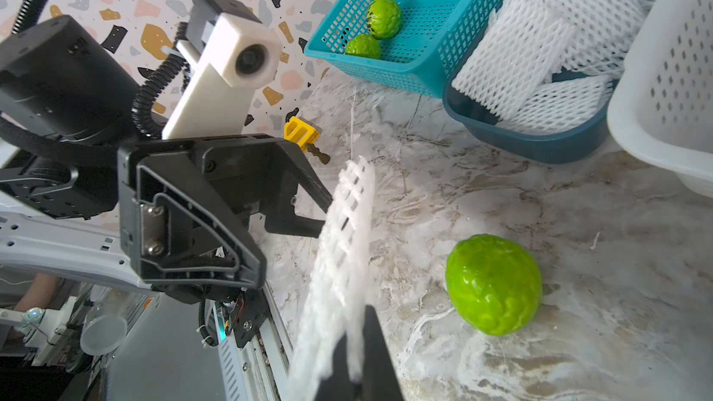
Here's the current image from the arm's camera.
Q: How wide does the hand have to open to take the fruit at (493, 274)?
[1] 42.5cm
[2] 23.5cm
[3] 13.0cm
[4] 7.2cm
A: 4
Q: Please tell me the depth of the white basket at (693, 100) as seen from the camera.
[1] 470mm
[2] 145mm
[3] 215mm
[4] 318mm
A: 3
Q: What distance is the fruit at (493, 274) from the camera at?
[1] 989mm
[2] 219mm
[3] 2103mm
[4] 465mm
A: 2
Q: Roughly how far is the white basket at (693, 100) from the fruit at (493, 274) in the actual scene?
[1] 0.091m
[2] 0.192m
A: 2
